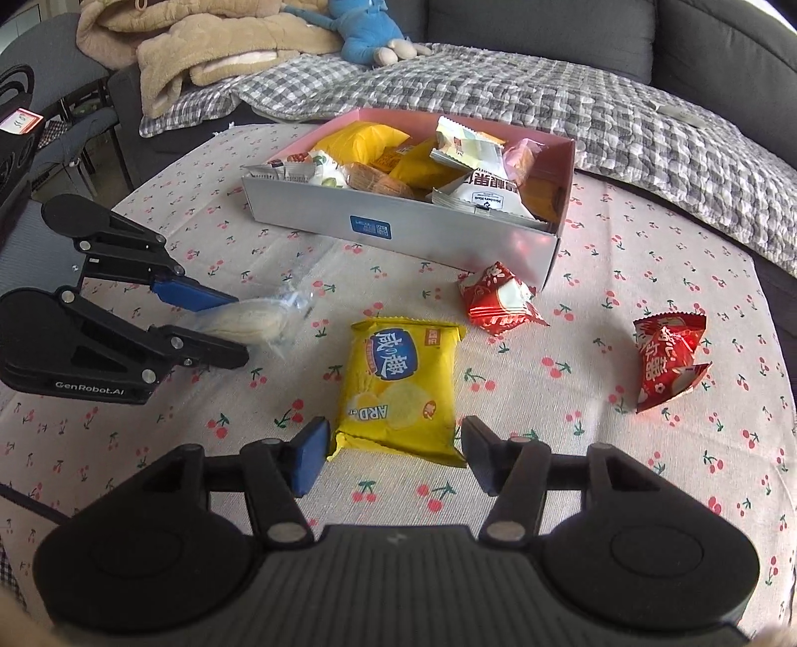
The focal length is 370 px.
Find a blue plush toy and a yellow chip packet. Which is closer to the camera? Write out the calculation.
Blue plush toy: pixel (369, 32), depth: about 59.6 cm
Yellow chip packet: pixel (397, 396), depth: about 14.6 cm
Compare the depths: 14.6 < 59.6
Closer: yellow chip packet
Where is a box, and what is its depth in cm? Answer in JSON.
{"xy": [430, 232], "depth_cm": 23.8}
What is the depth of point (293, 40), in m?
0.63
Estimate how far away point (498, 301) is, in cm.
18.2
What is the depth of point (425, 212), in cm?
22.8
